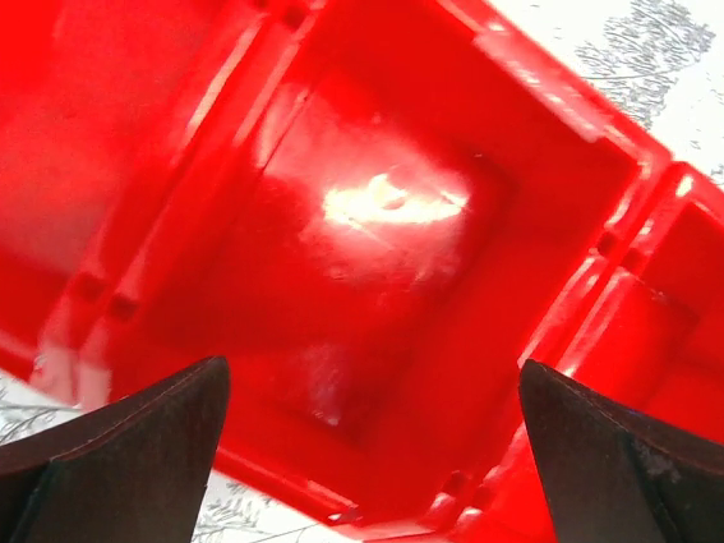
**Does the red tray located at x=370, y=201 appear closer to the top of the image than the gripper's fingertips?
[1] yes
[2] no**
[1] yes

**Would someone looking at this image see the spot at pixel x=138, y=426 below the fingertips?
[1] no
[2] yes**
[2] yes

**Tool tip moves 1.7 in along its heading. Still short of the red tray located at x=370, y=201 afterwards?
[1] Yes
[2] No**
[1] Yes

